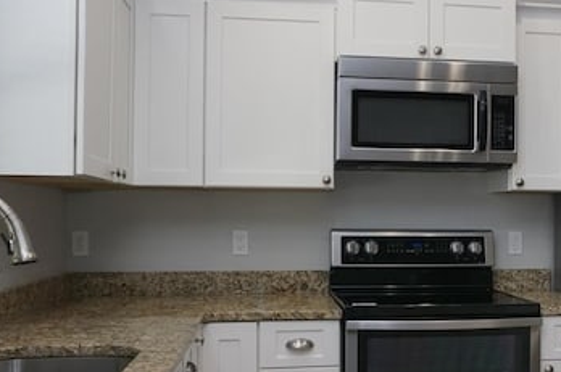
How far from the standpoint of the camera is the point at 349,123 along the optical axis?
2.44 meters

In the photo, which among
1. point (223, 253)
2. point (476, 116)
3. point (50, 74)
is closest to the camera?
point (50, 74)

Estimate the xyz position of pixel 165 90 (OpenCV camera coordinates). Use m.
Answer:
(-0.43, -0.36, 2.56)

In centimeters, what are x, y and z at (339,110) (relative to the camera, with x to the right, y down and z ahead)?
(23, -29, 245)

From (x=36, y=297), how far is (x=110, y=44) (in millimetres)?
967

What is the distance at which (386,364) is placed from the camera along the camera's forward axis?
2.24 meters

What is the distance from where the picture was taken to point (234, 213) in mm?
2869

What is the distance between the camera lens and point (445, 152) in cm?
244

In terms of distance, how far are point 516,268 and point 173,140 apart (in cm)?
163

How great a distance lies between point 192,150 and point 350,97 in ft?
2.12

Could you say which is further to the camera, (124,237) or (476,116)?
(124,237)

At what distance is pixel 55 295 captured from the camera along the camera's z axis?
268cm

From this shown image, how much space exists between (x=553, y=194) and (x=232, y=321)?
1583 millimetres

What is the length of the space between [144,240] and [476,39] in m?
1.64

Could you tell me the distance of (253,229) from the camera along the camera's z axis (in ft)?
9.39

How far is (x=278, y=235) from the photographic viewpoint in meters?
2.86

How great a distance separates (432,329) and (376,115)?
84cm

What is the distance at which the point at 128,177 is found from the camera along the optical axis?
2.51 meters

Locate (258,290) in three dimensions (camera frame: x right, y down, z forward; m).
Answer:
(-0.09, 0.46, 2.82)

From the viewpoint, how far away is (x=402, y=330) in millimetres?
2224

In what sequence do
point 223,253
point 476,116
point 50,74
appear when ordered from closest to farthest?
point 50,74 < point 476,116 < point 223,253

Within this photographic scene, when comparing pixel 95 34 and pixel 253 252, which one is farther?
pixel 253 252

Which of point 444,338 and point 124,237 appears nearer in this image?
point 444,338
